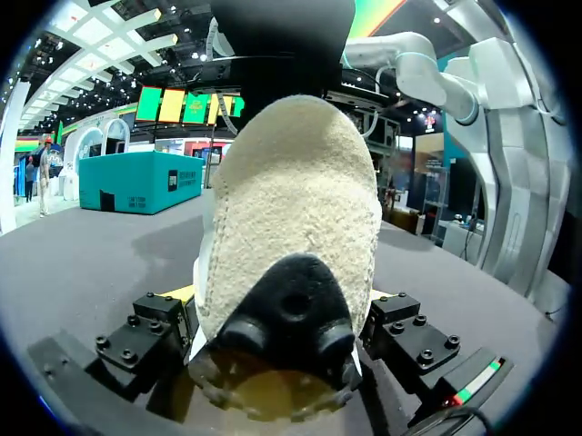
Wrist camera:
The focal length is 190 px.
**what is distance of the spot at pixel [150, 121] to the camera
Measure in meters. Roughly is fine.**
4.60m

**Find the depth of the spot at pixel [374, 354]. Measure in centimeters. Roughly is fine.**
6cm

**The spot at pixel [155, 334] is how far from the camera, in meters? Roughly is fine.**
0.05m

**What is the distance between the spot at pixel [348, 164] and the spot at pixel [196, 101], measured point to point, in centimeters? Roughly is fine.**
697cm

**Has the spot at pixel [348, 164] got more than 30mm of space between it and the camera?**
Yes

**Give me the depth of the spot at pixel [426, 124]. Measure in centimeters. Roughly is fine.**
320cm

